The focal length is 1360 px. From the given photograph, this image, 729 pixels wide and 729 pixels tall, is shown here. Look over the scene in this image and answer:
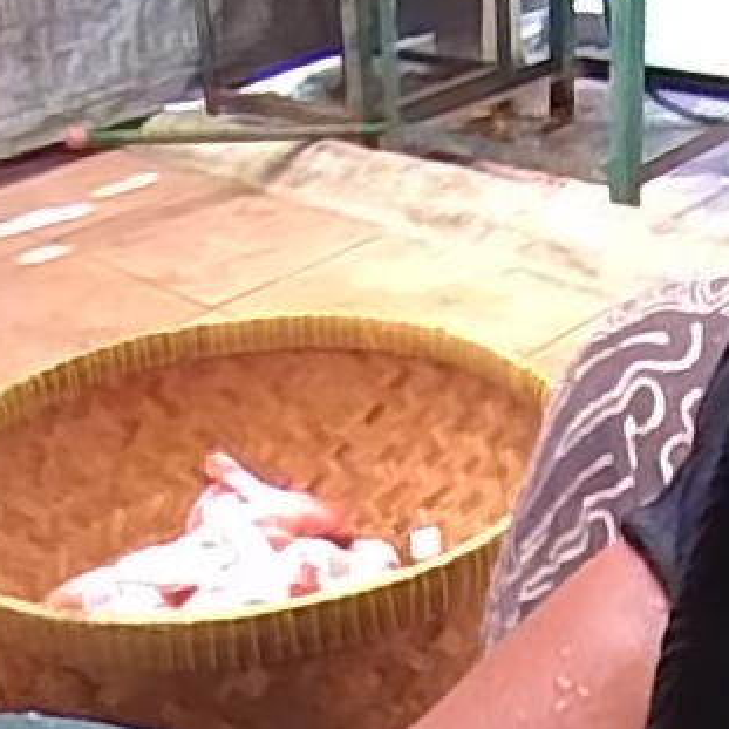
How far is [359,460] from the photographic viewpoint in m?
1.105

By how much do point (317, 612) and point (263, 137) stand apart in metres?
1.487

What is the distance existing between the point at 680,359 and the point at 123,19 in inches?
77.40

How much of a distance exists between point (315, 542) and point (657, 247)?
2.411 feet

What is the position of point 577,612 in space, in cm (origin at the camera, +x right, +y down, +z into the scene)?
(6.1, 7.1, 39.4)

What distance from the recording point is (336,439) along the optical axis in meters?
1.105

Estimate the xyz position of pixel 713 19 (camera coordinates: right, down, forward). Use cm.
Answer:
(52.1, -51.4, 202.8)

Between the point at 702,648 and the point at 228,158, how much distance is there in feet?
5.989

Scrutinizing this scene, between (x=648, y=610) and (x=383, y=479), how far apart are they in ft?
2.374

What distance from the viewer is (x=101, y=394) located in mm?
1052

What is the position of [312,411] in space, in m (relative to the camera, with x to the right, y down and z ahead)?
(-0.042, 0.038, 1.102)

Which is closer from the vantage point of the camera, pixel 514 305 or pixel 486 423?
pixel 486 423

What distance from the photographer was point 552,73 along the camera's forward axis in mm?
2057

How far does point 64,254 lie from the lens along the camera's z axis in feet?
6.389

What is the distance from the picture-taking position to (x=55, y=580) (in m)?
1.059

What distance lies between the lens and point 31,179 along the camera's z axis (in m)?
2.145

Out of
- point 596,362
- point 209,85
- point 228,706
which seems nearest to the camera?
point 596,362

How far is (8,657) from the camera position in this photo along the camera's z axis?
72.6 cm

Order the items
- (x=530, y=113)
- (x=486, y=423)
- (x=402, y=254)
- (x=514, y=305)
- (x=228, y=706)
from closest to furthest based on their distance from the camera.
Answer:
(x=228, y=706) < (x=486, y=423) < (x=514, y=305) < (x=402, y=254) < (x=530, y=113)

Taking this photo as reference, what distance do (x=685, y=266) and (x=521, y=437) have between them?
2.231ft

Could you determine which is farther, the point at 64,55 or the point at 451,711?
the point at 64,55

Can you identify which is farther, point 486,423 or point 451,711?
point 486,423

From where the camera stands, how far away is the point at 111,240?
195.7cm
